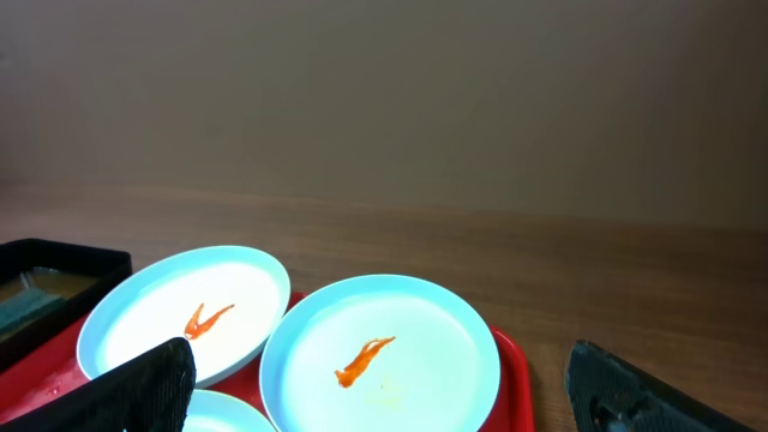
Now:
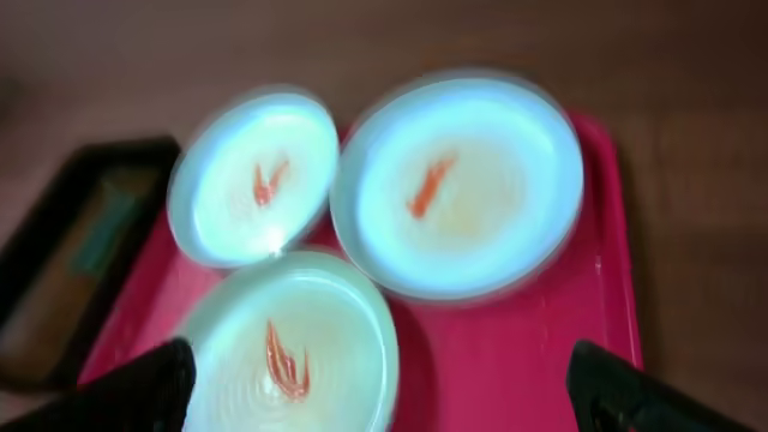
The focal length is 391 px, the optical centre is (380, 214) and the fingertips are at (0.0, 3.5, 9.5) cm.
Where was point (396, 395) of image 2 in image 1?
out of view
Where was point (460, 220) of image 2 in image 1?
[384, 396]
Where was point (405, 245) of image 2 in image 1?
[324, 408]
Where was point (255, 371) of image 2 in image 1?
out of view
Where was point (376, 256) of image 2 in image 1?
[292, 413]
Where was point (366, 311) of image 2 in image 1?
out of view
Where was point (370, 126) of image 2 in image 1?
[322, 294]
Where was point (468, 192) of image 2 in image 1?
[397, 372]
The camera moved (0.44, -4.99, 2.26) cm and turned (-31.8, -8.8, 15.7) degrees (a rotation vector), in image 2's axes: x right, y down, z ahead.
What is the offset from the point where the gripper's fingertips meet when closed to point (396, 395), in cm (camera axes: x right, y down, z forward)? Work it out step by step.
In image 1: out of view, so can't triangulate
Estimated depth ≈ 22.6 cm
Right of the camera = (x − centre x) × depth ÷ focal length = (396 − 380) × 22.6 ÷ 391 = 0.9 cm
Down from the camera = (y − centre y) × depth ÷ focal length = (395 − 214) × 22.6 ÷ 391 = 10.5 cm
From the fingertips = (right, down, depth) − fingertips = (0.9, 10.5, 22.6) − (0.0, 3.5, 9.5) = (0.9, 7.0, 13.1) cm
Between the fingers? no
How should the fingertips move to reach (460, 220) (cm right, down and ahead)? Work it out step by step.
In image 1: (384, 396)
Lens distortion: small
Corrected for the turn = (384, 396) rotated by (31.8, 8.8, -15.7) degrees = (460, 155)
Disparity in y = 155 − 220 = -65 px
Pixels from centre = 155 − 214 = -59 px
Depth = (focal length × move down − pixels from centre × move ahead) ÷ disparity = (391 × (-4.99) − (-59) × 2.26) ÷ (-65) = (-1951.09 − (-133.34)) ÷ (-65) = -1817.75 ÷ (-65) = 28.0 cm
Right of the camera = (x − centre x) × depth ÷ focal length = (460 − 380) × 28.0 ÷ 391 = 5.7 cm
Down from the camera = (y − centre y) × depth ÷ focal length = (220 − 214) × 28.0 ÷ 391 = 0.4 cm
From the fingertips = (right, down, depth) − fingertips = (5.7, 0.4, 28.0) − (0.0, 3.5, 9.5) = (5.7, -3.1, 18.5) cm
Between the fingers? no
